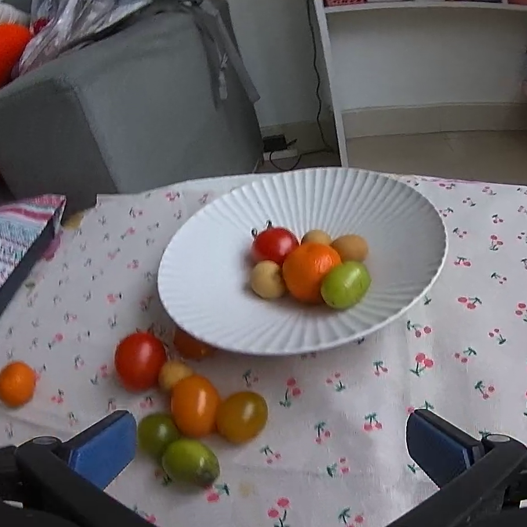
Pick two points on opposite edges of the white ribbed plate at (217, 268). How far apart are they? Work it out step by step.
Actual size ≈ 20.8 cm
Edges: (157, 280), (447, 243)
Apparent size = √((447 - 157)² + (280 - 243)²) = 292 px
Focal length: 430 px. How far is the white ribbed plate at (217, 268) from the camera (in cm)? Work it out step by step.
Depth = focal length · actual size / apparent size = 430 · 20.8 / 292 = 30.6 cm
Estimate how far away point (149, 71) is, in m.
0.561
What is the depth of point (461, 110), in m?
1.176
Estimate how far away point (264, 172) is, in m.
1.190
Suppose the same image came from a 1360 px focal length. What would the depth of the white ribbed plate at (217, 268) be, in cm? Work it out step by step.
Depth = focal length · actual size / apparent size = 1360 · 20.8 / 292 = 96.9 cm
